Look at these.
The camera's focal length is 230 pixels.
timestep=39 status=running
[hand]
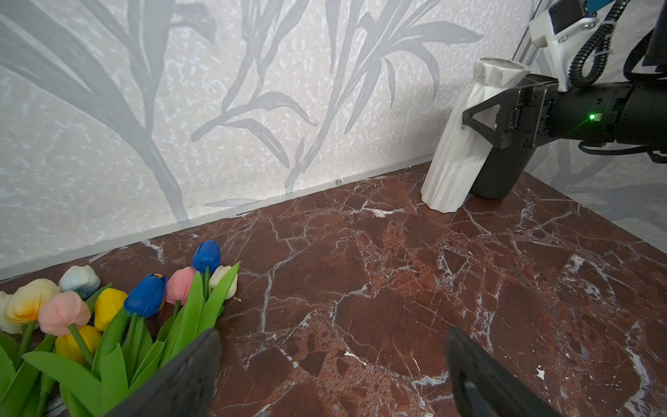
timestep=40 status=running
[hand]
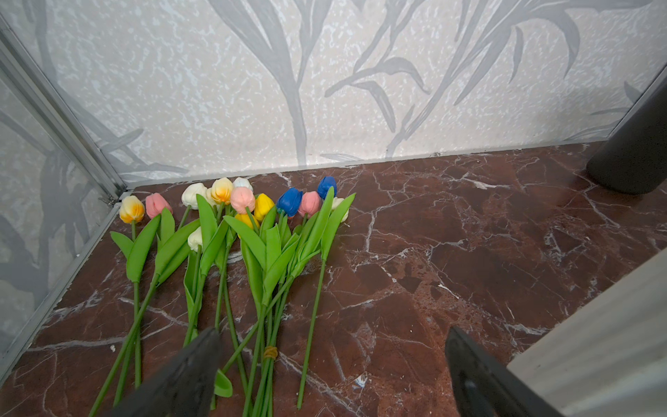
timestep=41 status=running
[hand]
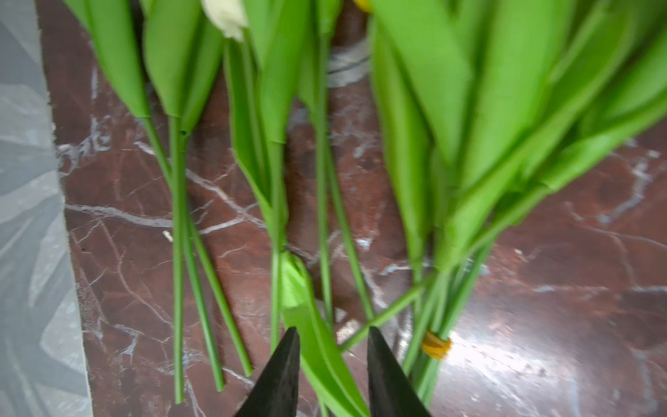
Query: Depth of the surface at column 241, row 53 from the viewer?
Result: about 12.1 cm
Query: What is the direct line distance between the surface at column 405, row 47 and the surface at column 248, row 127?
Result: about 8.1 cm
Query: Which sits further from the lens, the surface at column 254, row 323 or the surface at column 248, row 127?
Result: the surface at column 254, row 323
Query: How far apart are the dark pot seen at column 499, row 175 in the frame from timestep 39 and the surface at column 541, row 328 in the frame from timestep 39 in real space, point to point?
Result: about 26.7 cm
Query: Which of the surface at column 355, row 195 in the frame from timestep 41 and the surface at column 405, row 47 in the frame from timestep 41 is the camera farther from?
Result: the surface at column 355, row 195 in the frame from timestep 41
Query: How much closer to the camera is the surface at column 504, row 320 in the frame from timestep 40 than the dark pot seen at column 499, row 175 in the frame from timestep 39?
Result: 18.5 cm
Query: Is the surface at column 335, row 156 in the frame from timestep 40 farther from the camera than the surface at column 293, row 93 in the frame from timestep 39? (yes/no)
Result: yes
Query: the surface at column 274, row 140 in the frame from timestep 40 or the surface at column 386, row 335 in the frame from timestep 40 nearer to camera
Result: the surface at column 386, row 335 in the frame from timestep 40
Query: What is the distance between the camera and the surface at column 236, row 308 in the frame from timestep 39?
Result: about 31.2 cm
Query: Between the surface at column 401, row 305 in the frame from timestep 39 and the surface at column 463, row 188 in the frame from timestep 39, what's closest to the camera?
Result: the surface at column 401, row 305 in the frame from timestep 39
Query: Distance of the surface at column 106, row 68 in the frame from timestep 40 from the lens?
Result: about 37.0 cm
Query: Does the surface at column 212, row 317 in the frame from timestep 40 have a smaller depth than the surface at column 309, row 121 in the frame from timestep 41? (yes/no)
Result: no
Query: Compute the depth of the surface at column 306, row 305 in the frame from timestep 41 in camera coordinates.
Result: about 12.8 cm
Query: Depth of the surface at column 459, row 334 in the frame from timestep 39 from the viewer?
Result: about 8.5 cm
